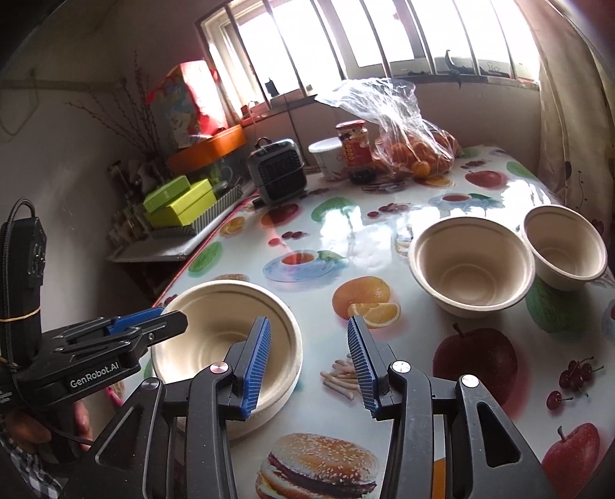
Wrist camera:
how far between point (285, 322) and point (156, 354)
Give it in cm. Answer: About 11.4 cm.
Estimate how far point (312, 174) lies from point (499, 281) in the physical scene. Give it in cm. Answer: About 55.9 cm.
How far is point (156, 354) from me, looking through this camera, in cm? Answer: About 15.4 cm.
For this image, determine the depth of point (499, 281). Give it in cm. Answer: About 18.6 cm.
Estimate how far from the lens point (175, 403) is. Give it in cm. Answer: About 6.0 cm.
what depth is point (112, 353) at
Give it in cm. Answer: About 8.7 cm.
Check which of point (285, 322) and point (312, 174) is farther from the camera. Answer: Point (312, 174).
depth of point (280, 390)
Give it in cm. Answer: About 14.7 cm.
